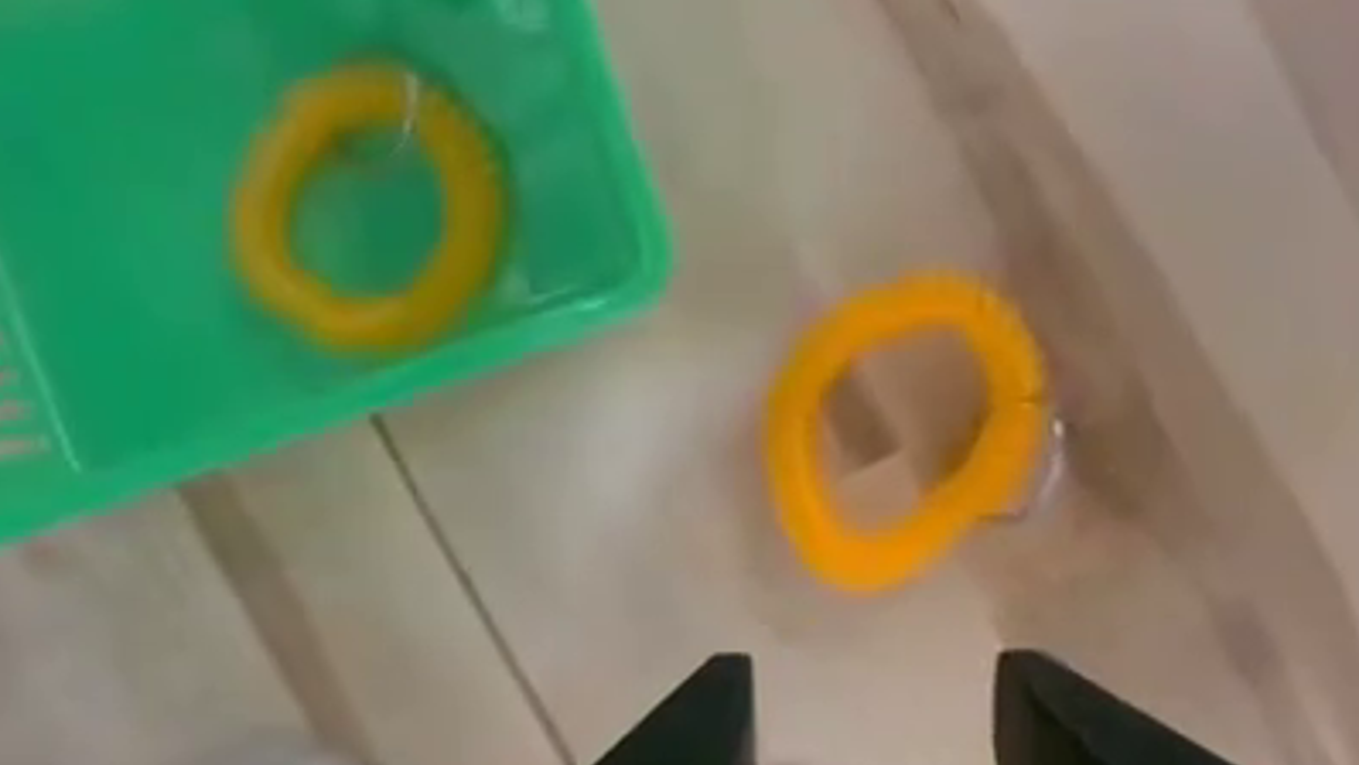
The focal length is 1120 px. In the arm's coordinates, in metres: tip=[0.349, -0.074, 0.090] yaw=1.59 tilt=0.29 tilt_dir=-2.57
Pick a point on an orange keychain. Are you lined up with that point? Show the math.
Orange keychain: at (899, 438)
Going straight down, the gripper lands at: (930, 569)
Gap right in the image ≈ -0.007 m
Gap up in the image ≈ 0.023 m
Image right, in the arm's axes = (cos(yaw), sin(yaw)) = (cos(1.59), sin(1.59)) = (-0.019, 1.000)
Image up, in the arm's axes = (-sin(yaw), cos(yaw)) = (-1.000, -0.019)
Move = gap right × image right + gap up × image up = -0.007 × (-0.019, 1.000) + 0.023 × (-1.000, -0.019) = (-0.023, -0.007) m
New position = tip + move = (0.349, -0.074) + (-0.023, -0.007) = (0.326, -0.081) m
Distance to move = √((-0.023)² + (-0.007)²) = 0.024 m
Lined up (within 0.02 m)? 0.024 ≥ 0.02, so no
